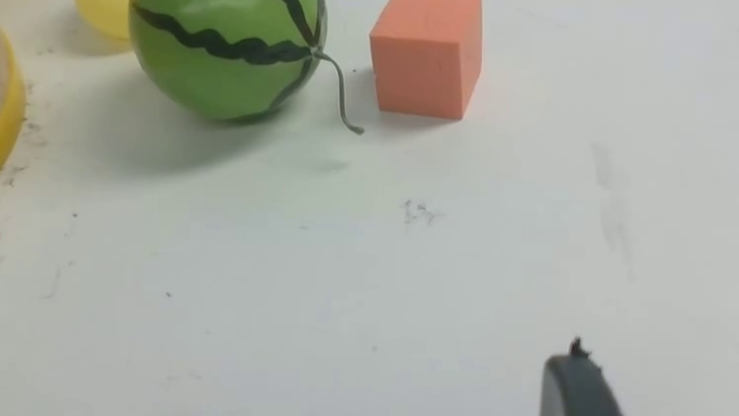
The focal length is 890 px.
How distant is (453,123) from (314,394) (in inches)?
5.16

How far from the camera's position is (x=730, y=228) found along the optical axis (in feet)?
0.962

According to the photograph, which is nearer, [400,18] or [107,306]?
[107,306]

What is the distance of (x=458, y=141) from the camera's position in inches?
13.39

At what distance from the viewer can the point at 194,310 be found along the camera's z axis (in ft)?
0.963

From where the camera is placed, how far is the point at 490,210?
0.312 m

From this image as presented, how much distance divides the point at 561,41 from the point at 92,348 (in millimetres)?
224

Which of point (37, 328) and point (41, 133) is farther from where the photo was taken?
point (41, 133)

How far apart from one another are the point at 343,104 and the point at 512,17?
0.295ft

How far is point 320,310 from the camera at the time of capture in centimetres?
28.8

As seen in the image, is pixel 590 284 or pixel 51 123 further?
pixel 51 123

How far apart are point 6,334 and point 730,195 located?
24.5cm

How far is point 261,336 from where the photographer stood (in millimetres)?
283

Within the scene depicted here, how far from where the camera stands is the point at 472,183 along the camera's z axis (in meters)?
0.323

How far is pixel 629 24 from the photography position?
38.1 cm

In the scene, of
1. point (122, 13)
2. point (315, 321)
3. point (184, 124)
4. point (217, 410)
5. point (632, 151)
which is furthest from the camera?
point (122, 13)

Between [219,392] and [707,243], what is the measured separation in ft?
0.523

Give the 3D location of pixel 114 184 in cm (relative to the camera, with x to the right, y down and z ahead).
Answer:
(-10.0, -0.9, 34.5)

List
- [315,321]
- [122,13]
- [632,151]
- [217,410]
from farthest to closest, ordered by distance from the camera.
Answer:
1. [122,13]
2. [632,151]
3. [315,321]
4. [217,410]

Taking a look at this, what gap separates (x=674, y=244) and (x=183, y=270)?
0.162m

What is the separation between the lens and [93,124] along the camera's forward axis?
0.376 m

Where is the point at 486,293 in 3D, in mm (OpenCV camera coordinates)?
(37, 27, 285)

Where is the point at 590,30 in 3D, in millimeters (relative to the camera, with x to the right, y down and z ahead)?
(92, -75, 382)
